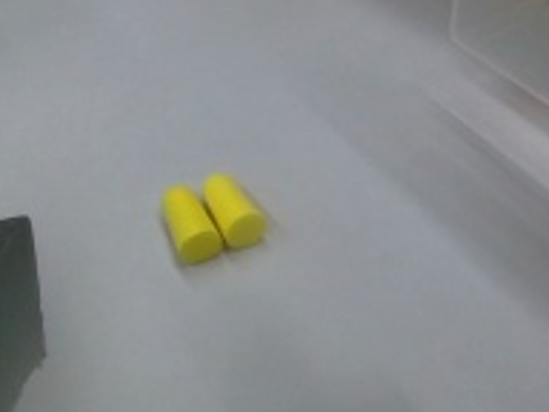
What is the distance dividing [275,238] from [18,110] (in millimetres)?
115

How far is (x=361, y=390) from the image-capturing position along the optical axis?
15.0 centimetres

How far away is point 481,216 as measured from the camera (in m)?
0.18

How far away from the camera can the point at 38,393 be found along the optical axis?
0.503 ft

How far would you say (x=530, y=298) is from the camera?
16.4cm

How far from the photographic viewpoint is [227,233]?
0.17 metres

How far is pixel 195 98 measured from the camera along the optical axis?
8.99 inches

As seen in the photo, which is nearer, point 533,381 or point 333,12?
point 533,381

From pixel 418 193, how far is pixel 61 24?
0.568 ft

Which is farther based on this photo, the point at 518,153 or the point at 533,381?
the point at 518,153

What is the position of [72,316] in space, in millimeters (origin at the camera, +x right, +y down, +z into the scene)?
(-55, 30, 168)

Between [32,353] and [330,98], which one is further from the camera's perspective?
[330,98]

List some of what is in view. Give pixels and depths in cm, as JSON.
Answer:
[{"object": "earplugs", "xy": [238, 213], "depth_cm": 17.5}]

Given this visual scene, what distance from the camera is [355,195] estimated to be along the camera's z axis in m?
0.19

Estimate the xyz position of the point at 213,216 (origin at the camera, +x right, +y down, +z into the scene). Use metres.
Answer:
(-0.018, 0.003, 0.184)

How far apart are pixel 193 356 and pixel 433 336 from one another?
61 millimetres

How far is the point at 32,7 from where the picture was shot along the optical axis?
0.28 m

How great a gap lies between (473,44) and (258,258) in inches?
5.10
